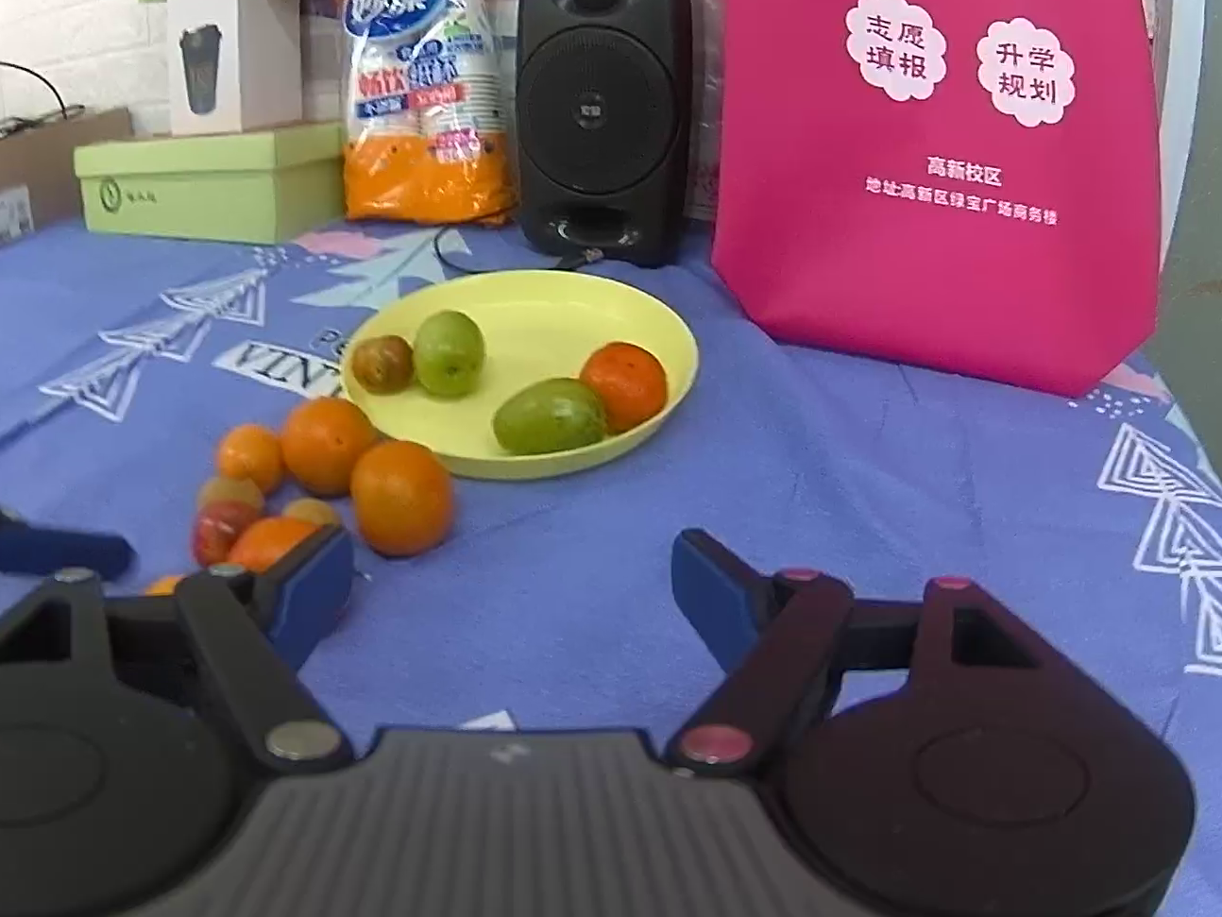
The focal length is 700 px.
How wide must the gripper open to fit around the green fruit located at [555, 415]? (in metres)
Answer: 0.030
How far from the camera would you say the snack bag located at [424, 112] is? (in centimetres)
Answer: 54.7
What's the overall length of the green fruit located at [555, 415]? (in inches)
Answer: 1.9
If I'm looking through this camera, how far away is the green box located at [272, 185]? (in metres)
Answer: 0.533
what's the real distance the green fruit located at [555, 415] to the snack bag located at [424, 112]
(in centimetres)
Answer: 35.4
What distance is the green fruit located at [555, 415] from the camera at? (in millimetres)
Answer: 291
